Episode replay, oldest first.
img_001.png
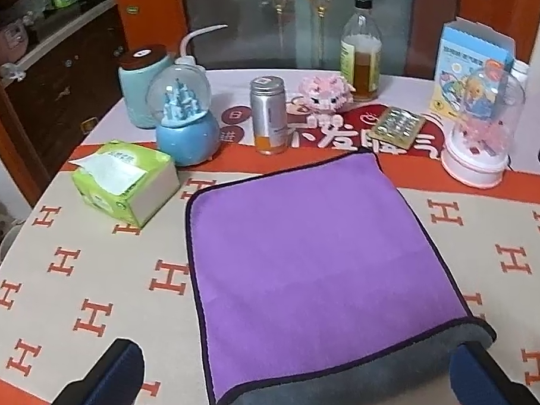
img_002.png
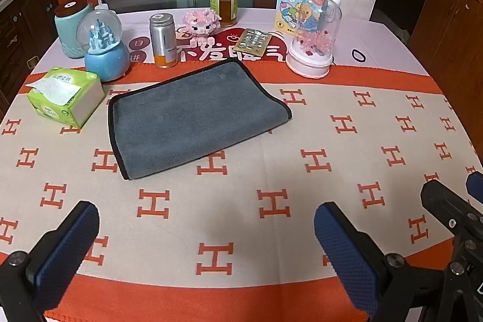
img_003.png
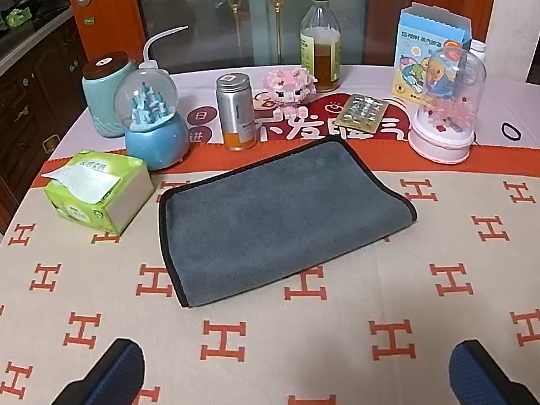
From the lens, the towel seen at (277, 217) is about 44.6 cm away.
